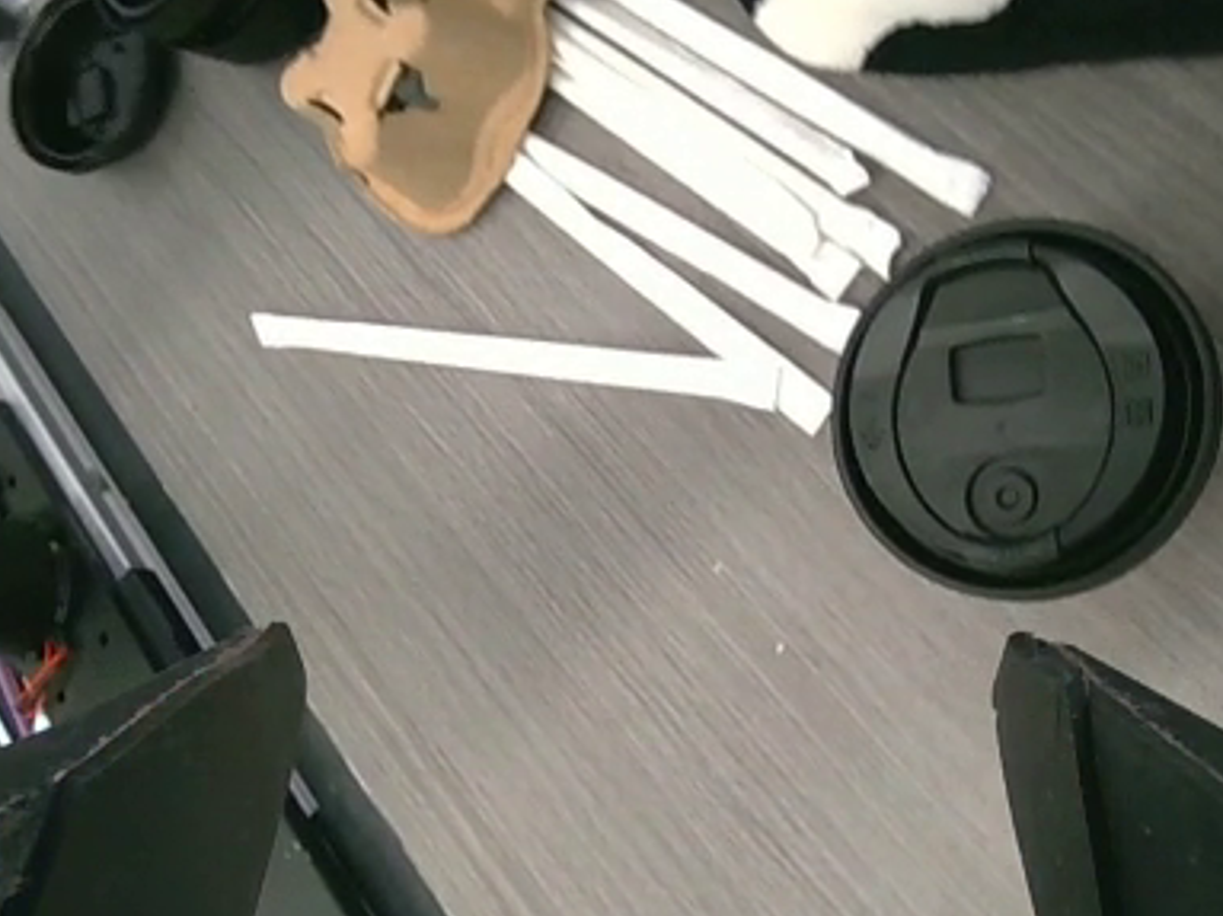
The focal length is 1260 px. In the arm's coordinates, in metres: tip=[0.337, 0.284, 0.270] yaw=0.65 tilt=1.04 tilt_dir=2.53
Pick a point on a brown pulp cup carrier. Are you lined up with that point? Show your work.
Brown pulp cup carrier: at (423, 81)
Where the gripper would land if it went straight down: (1054, 642)
Offset right in the picture ≈ -0.207 m
Offset up in the picture ≈ 0.197 m
Picture right, in the arm's axes = (cos(yaw), sin(yaw)) = (cos(0.65), sin(0.65)) = (0.796, 0.605)
Picture up, in the arm's axes = (-sin(yaw), cos(yaw)) = (-0.605, 0.796)
Move = offset right × picture right + offset up × picture up = -0.207 × (0.796, 0.605) + 0.197 × (-0.605, 0.796) = (-0.284, 0.032) m
New position = tip + move = (0.337, 0.284) + (-0.284, 0.032) = (0.053, 0.316) m
Distance to move = √((-0.284)² + 0.032²) = 0.286 m
Lined up (within 0.02 m)? 0.286 ≥ 0.02, so no
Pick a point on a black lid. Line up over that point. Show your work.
Black lid: at (1026, 435)
Where the gripper would land if it went straight down: (1054, 642)
Offset right in the picture ≈ 0.014 m, ignoring height (the point only appears left of the landing spot because of the viewpoint)
Offset up in the picture ≈ 0.047 m
Picture right, in the arm's axes = (cos(yaw), sin(yaw)) = (cos(0.65), sin(0.65)) = (0.796, 0.605)
Picture up, in the arm's axes = (-sin(yaw), cos(yaw)) = (-0.605, 0.796)
Move = offset right × picture right + offset up × picture up = 0.014 × (0.796, 0.605) + 0.047 × (-0.605, 0.796) = (-0.017, 0.046) m
New position = tip + move = (0.337, 0.284) + (-0.017, 0.046) = (0.320, 0.330) m
Distance to move = √((-0.017)² + 0.046²) = 0.049 m
Lined up before moving (within 0.02 m)? 0.049 ≥ 0.02, so no
